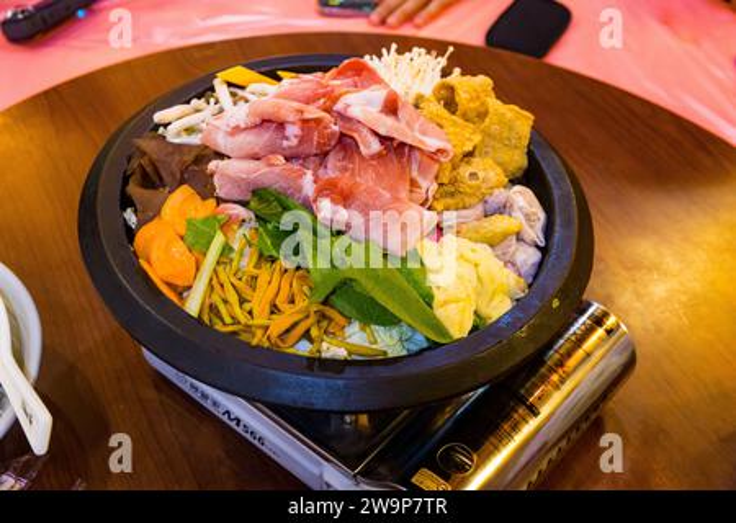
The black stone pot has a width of 31.2 cm.
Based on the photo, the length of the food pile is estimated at 30.2 cm.
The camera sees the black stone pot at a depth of 67.6 cm.
